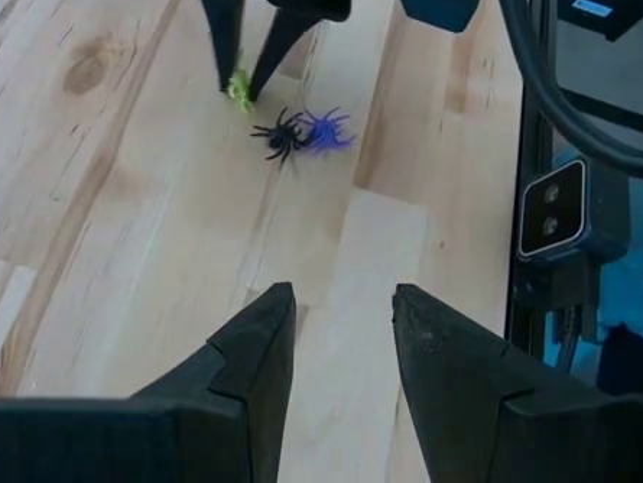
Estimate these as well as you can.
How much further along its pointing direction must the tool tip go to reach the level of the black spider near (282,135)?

Approx. 16.5 centimeters.

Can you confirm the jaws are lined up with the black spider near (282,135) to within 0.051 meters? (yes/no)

Yes.

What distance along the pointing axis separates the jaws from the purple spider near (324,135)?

Approx. 17.0 centimeters.

